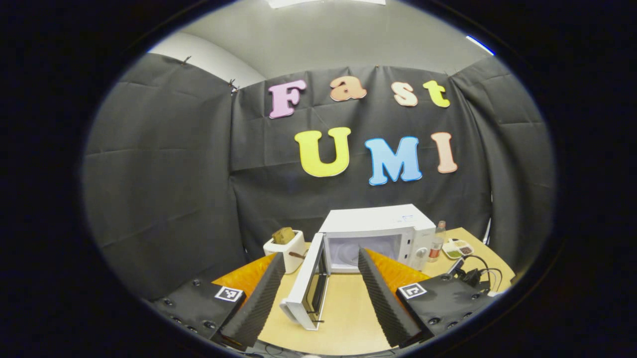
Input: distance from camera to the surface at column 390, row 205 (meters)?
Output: 0.937 meters
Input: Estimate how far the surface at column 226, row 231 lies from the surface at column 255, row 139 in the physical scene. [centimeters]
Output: 72.4 centimeters
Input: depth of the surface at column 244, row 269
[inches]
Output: 3.9 inches
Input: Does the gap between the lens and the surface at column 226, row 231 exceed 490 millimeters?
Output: yes
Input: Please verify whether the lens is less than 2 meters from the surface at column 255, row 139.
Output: yes
